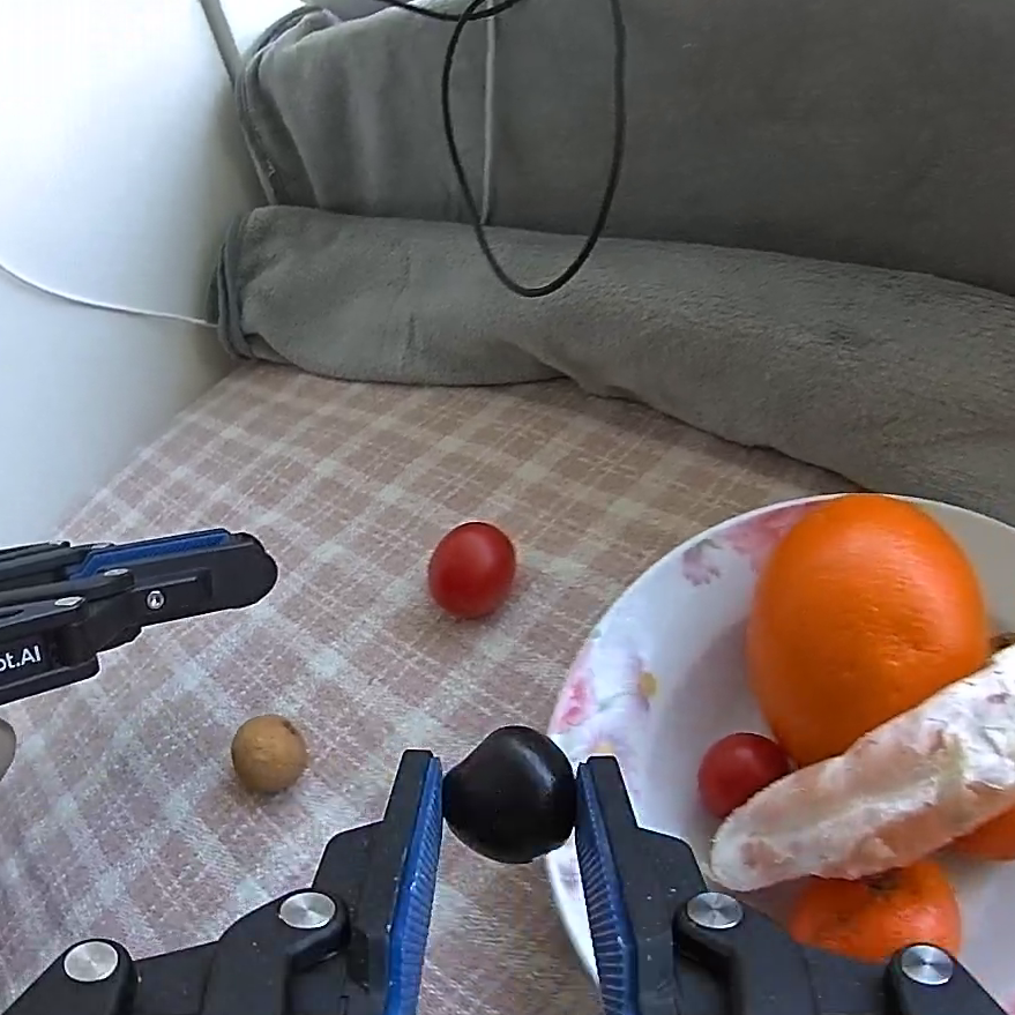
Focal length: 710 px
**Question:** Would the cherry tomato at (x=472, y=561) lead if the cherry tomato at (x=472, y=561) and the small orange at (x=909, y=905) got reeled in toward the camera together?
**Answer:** no

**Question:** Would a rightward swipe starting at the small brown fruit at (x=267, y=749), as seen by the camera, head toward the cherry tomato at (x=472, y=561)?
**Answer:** yes

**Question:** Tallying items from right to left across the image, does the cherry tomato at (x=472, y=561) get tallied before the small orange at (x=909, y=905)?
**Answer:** no

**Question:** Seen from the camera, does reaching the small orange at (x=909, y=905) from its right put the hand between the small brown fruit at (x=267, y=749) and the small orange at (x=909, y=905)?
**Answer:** no

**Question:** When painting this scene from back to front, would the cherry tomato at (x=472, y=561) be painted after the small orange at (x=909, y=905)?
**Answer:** no

